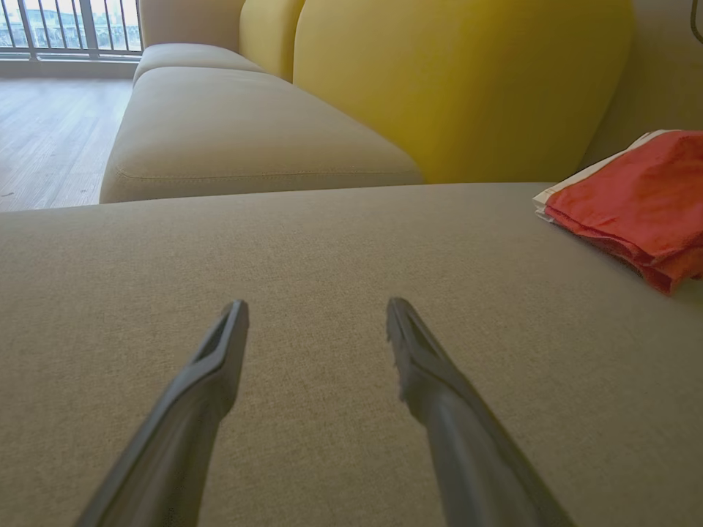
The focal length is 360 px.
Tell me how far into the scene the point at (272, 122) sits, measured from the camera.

~27.8 in

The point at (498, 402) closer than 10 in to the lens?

yes

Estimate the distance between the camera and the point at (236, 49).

~94.3 in

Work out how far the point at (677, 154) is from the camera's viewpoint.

~14.0 in

